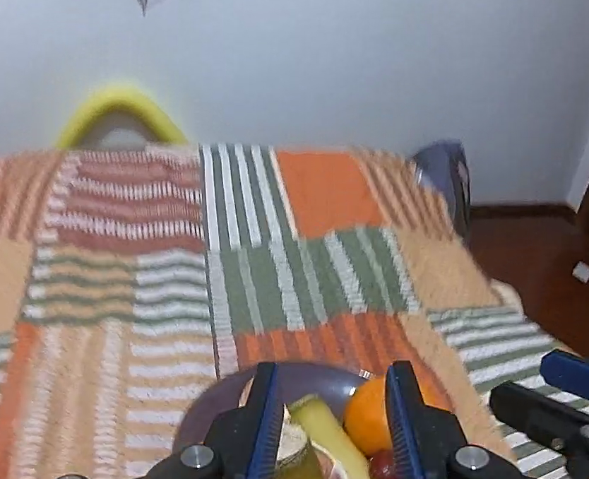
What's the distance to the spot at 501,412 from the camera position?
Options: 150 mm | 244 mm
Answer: 150 mm
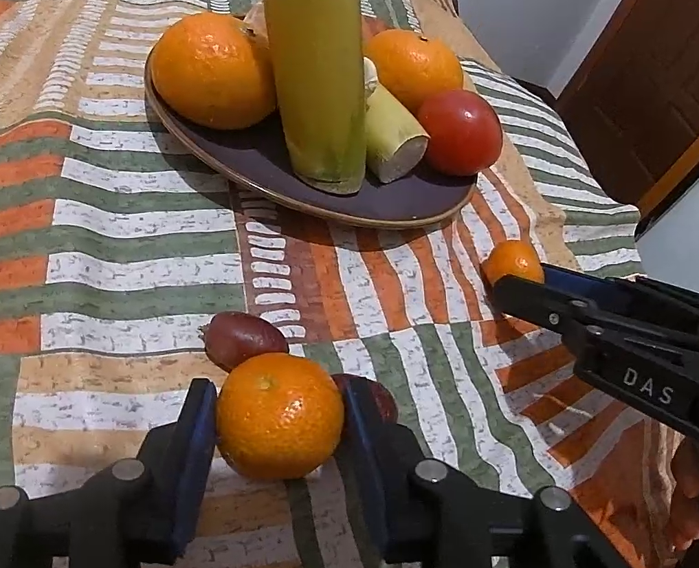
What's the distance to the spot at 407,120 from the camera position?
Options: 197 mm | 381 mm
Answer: 197 mm
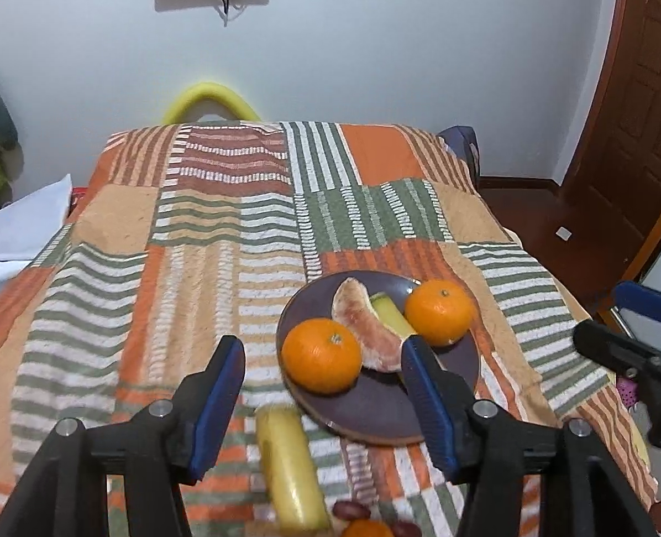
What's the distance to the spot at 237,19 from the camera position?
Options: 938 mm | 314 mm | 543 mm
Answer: 938 mm
